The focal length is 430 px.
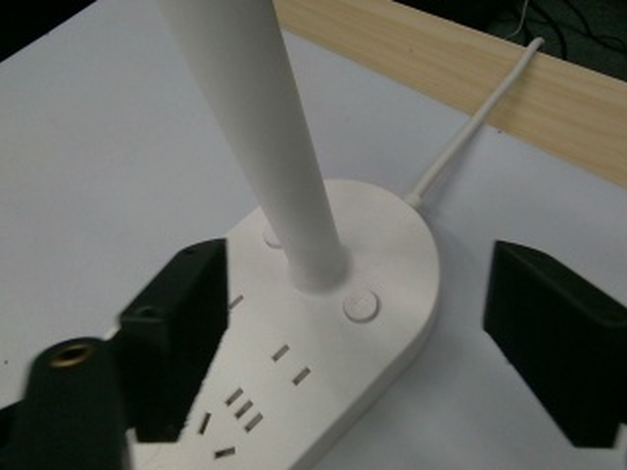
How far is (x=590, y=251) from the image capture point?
0.193 metres

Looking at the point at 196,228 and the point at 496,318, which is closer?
the point at 496,318

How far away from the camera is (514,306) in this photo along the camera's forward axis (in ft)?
0.302

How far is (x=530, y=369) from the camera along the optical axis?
0.285ft

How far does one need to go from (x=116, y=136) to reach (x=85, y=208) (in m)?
0.063

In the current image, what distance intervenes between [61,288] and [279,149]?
19.8 cm

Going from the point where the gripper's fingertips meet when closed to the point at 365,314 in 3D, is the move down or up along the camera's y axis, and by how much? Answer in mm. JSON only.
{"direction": "down", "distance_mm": 22}

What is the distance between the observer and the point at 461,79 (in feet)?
0.940

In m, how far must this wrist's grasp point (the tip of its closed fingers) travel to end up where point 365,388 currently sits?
0.064

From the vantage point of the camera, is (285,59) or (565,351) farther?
(285,59)

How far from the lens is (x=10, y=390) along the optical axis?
21.7 cm

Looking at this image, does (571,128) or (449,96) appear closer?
(571,128)

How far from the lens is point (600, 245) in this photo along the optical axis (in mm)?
193

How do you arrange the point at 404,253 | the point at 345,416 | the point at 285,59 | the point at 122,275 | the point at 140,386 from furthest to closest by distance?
the point at 122,275 > the point at 404,253 > the point at 345,416 > the point at 285,59 > the point at 140,386

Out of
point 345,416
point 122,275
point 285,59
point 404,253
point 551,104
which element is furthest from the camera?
point 551,104

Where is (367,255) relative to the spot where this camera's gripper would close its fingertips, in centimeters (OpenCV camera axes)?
(1.4, 0.0, 6.9)

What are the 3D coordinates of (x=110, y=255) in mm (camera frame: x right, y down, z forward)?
(-119, 12, 250)

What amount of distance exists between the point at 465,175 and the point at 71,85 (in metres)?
0.321

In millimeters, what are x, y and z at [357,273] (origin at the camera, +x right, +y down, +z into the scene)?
(18, 16, 178)

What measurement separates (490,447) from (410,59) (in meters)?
0.253

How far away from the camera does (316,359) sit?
16.3 centimetres

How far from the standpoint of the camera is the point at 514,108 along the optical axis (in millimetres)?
267

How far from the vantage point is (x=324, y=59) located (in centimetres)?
30.0

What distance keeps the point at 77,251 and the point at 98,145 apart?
0.088m

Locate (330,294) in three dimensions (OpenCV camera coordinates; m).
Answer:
(0.007, 0.025, 0.175)

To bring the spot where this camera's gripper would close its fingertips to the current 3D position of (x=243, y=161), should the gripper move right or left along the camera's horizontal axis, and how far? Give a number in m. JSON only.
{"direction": "left", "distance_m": 0.028}

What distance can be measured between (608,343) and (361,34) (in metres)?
0.316
